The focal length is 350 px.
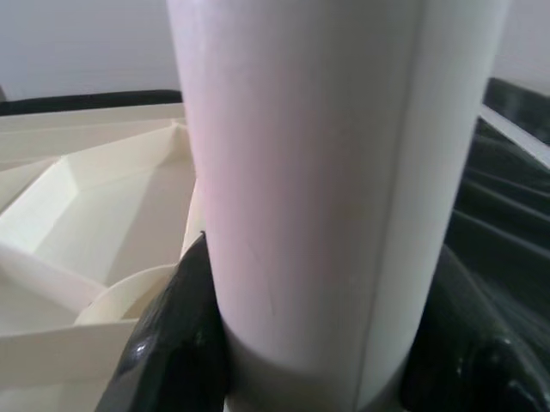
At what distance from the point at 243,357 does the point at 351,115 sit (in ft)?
0.143

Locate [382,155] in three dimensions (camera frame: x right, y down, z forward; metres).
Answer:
(0.015, -0.007, 0.049)

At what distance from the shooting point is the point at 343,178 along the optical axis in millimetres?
51

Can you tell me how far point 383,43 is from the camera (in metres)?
0.042

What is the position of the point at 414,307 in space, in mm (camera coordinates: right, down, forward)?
(23, 17, 56)

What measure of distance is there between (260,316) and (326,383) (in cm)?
1.6

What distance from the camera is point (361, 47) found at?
0.042 metres

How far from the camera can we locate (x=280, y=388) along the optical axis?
59 millimetres

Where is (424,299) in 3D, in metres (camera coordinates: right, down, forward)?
(0.025, 0.016, 0.058)

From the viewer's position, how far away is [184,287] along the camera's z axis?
62mm

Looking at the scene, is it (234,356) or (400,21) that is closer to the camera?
(400,21)

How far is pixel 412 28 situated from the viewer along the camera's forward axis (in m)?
0.042

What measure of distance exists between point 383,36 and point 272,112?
17 mm

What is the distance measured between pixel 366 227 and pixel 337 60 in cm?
2.5

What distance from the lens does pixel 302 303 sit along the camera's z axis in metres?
0.052

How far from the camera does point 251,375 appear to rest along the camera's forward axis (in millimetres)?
60

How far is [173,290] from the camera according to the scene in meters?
0.062

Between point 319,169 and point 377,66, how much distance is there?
15 mm

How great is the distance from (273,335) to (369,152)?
31 mm

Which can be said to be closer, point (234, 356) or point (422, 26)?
point (422, 26)
